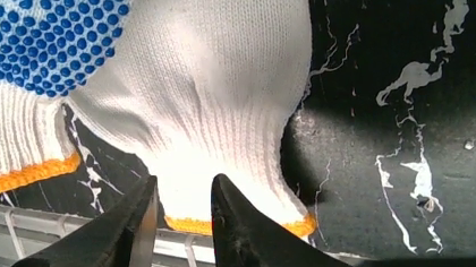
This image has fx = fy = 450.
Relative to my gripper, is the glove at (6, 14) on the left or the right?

Left.

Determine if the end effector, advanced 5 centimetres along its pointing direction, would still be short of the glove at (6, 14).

No.

